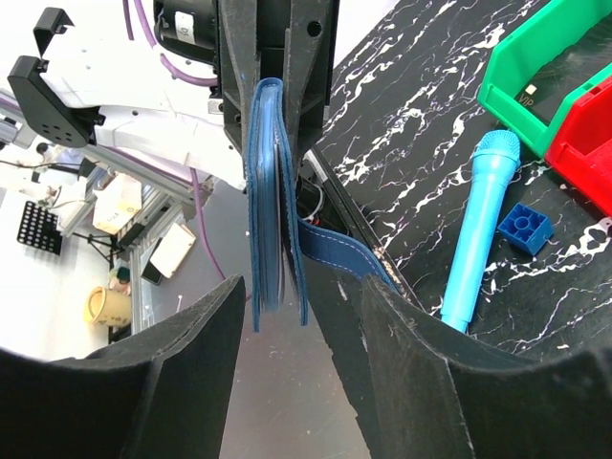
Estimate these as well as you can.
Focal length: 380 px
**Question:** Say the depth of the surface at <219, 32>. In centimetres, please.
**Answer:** ~22.8cm

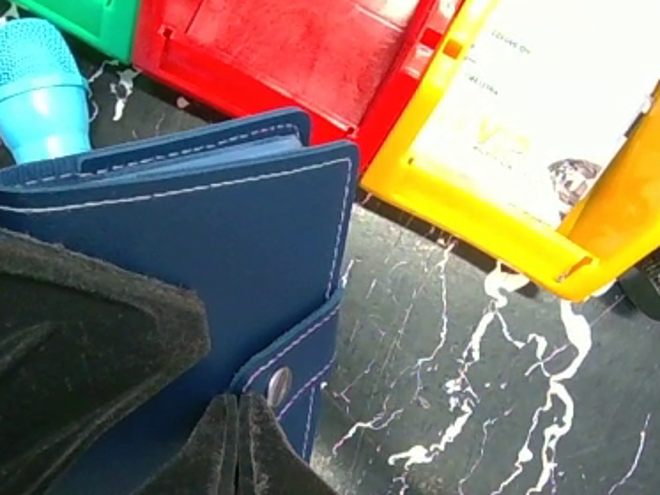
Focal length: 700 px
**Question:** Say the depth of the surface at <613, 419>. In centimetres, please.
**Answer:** ~37.5cm

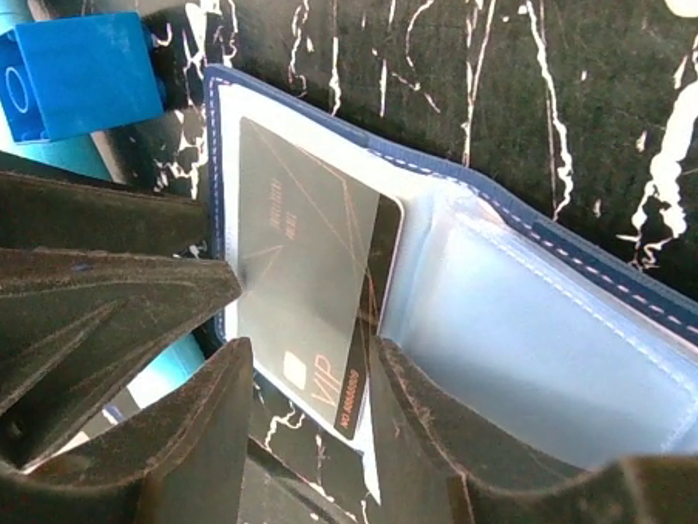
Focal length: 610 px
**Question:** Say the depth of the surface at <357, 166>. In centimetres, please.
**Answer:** ~13.5cm

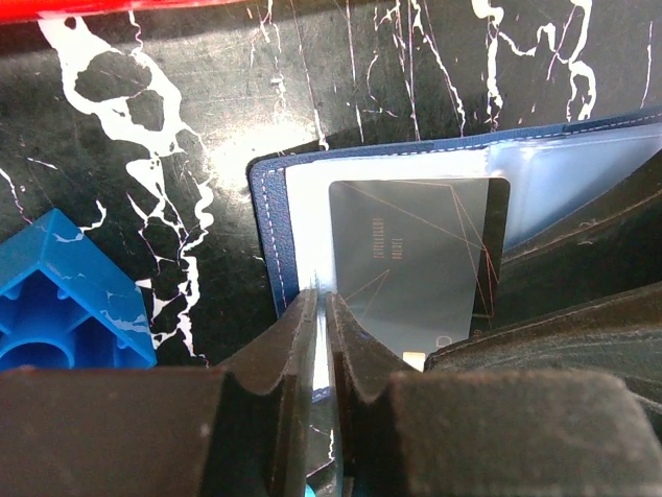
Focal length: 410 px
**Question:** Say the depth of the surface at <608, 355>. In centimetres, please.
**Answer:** ~9.9cm

